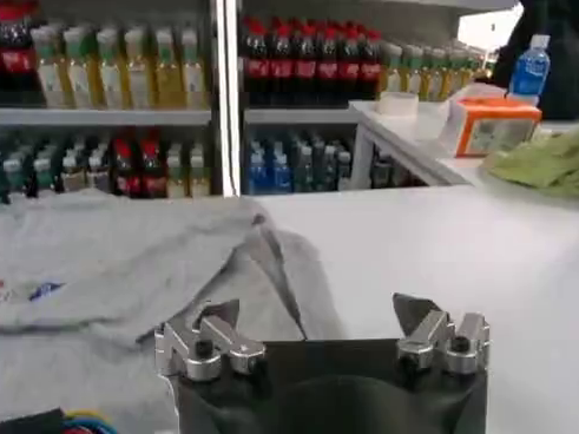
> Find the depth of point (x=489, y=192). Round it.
55 cm
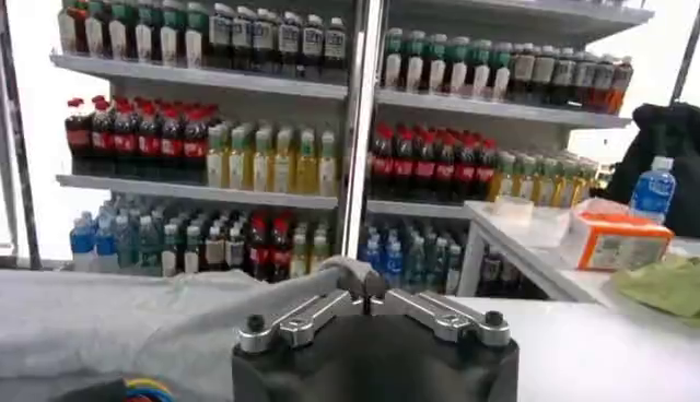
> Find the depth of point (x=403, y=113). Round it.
143 cm
